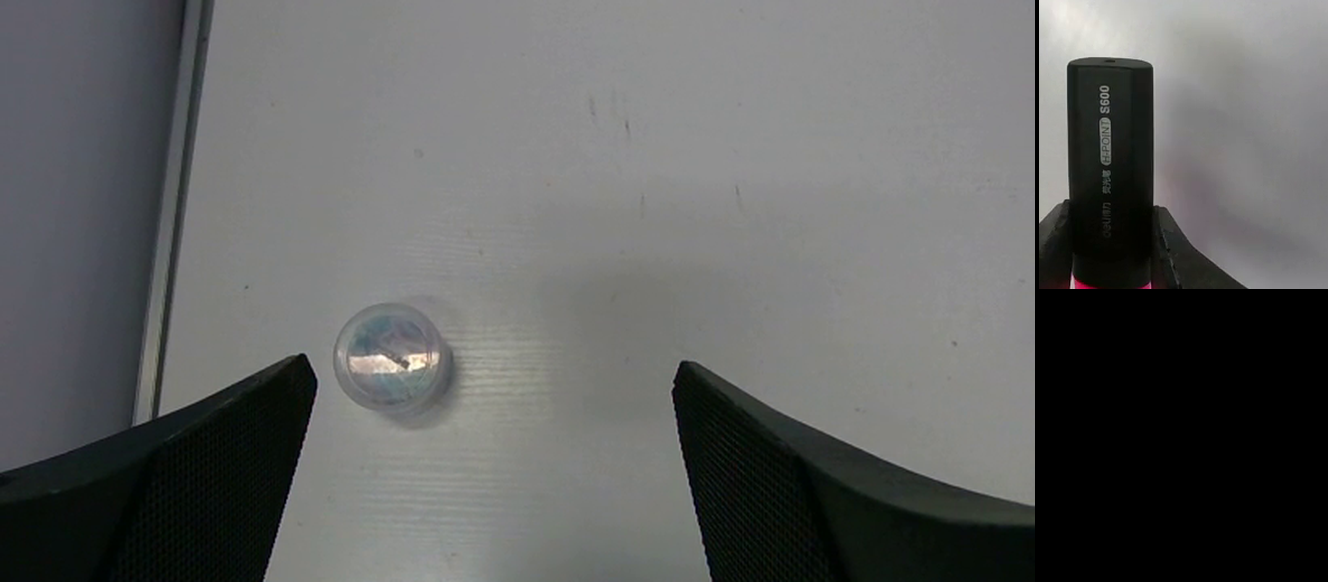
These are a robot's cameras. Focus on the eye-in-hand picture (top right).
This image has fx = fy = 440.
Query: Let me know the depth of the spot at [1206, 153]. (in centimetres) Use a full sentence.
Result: The spot at [1206, 153] has a depth from the camera of 17.6 centimetres.
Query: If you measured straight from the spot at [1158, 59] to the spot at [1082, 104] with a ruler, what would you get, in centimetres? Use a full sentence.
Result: A straight line from the spot at [1158, 59] to the spot at [1082, 104] would be 5.2 centimetres long.
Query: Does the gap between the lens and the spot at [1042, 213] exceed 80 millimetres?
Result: yes
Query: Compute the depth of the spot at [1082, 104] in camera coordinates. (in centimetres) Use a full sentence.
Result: The z-distance from the camera to the spot at [1082, 104] is 11.8 centimetres.
